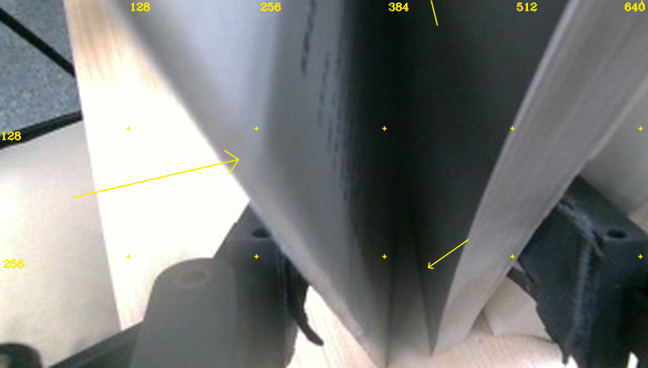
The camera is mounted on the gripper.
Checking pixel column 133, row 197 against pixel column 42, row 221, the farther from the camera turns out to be pixel column 42, row 221.
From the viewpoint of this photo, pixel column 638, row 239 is 6.6cm away.
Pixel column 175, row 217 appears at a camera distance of 26.5cm.
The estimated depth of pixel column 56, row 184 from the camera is 39.3cm.
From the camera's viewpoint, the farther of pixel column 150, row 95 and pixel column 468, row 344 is pixel column 150, row 95.
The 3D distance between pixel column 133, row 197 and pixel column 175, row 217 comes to 3.0cm.
